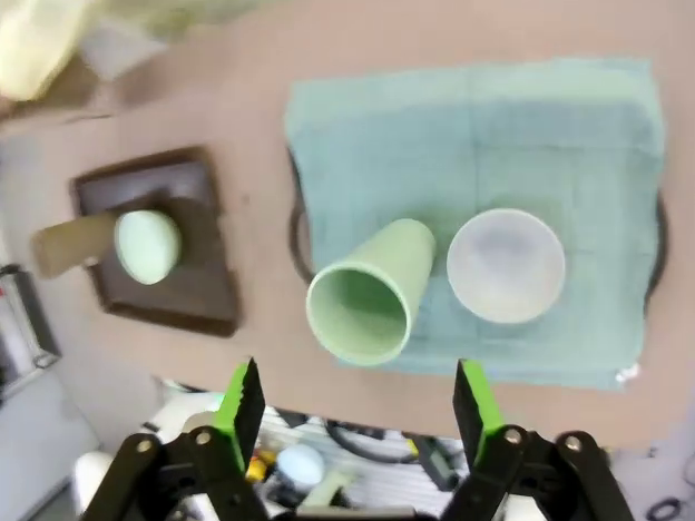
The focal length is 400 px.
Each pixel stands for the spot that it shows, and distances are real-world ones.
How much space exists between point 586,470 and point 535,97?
1.117 feet

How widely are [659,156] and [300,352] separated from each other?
1.711 ft

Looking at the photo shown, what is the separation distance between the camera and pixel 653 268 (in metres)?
0.33

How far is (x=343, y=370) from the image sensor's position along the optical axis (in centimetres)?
56.4

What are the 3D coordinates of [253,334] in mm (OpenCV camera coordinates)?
(-146, 114, 611)

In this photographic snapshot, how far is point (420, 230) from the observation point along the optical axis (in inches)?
16.13

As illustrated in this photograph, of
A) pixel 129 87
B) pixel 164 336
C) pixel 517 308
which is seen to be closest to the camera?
pixel 517 308

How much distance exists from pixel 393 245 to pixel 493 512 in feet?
0.93

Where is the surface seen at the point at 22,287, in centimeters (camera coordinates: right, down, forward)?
(-314.6, 24.2, 303.7)

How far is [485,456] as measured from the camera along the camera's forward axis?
9.0 cm

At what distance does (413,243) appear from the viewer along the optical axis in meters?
0.38

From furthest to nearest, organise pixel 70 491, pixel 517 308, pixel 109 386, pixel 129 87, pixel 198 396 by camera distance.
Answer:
pixel 70 491
pixel 109 386
pixel 198 396
pixel 129 87
pixel 517 308

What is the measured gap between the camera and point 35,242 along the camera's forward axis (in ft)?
1.76

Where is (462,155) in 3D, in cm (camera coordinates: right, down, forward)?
(11.6, -10.7, 39.0)

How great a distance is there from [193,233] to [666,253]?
1.988ft

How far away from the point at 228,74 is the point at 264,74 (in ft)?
0.18

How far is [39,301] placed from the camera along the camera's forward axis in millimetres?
2962

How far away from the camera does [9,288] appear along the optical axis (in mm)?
2939

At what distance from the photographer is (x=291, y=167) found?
1.566 ft

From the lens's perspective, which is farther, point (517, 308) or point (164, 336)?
point (164, 336)

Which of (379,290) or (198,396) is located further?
(198,396)

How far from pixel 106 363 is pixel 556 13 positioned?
3.39 m

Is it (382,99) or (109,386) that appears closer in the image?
(382,99)
